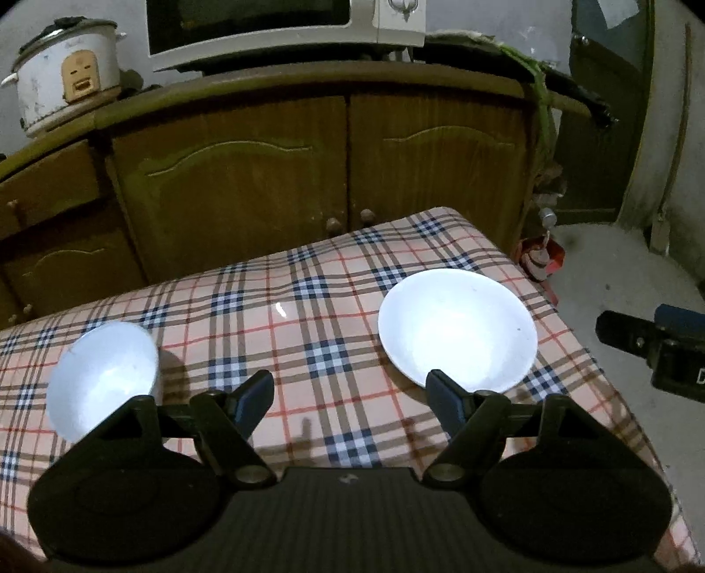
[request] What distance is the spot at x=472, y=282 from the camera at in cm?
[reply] 34 centimetres
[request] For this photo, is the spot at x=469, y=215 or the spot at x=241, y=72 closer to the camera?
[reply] the spot at x=241, y=72
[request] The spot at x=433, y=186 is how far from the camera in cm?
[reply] 54 centimetres
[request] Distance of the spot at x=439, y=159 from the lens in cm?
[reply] 51 centimetres
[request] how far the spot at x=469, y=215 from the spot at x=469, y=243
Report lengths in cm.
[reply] 17 centimetres
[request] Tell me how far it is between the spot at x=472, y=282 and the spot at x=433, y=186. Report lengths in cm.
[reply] 28 centimetres
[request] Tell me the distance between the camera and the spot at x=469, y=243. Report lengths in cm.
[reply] 46 centimetres
